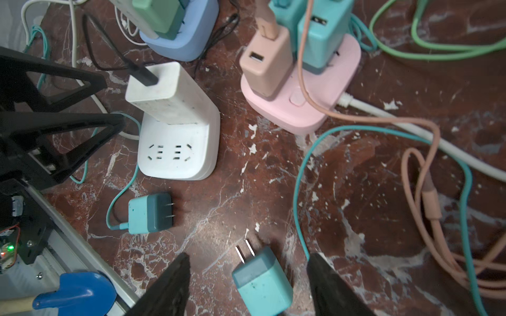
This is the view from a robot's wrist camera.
Depth-wise, along the approach, the teal plug near (264, 287) lies in front of the fingers by 0.031 m.
In image space, the end effector points at the teal plug near (264, 287) after moving down.
For the fingers to line up with the teal plug near (264, 287), the hand should shift 0.017 m to the right.
